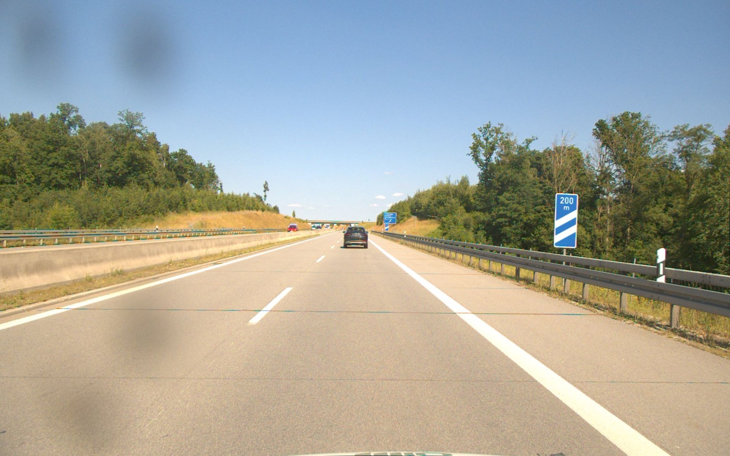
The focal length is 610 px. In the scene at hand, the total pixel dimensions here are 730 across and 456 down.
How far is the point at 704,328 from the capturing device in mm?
10559

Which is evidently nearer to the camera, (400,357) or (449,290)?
(400,357)

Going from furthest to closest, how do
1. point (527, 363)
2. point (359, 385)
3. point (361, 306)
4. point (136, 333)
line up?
point (361, 306), point (136, 333), point (527, 363), point (359, 385)

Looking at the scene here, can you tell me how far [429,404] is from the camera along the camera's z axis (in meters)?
5.41

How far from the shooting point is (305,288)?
15230mm

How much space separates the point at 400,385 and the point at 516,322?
15.2 ft

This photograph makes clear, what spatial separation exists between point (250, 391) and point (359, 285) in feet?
34.4

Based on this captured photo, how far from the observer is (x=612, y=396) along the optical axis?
5.70 m

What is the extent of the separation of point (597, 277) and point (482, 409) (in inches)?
348

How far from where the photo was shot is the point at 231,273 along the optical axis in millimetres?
19938

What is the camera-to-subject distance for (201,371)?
6.51 meters

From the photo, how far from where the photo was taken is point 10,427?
15.4ft

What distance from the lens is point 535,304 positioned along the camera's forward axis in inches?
495

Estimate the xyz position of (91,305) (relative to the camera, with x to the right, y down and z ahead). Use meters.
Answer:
(-5.39, 1.49, 11.84)

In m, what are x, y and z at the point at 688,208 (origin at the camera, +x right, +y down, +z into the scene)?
(40.23, -1.91, 77.73)

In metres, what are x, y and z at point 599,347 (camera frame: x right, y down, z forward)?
(3.02, 1.56, 8.13)

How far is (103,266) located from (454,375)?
1354 centimetres

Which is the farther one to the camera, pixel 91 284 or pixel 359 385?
pixel 91 284

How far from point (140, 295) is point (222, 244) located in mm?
19666

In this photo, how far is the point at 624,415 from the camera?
17.2ft

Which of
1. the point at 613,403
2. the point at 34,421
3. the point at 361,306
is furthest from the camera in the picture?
the point at 361,306

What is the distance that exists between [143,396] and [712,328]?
9085 mm

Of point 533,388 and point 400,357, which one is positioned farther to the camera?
point 400,357
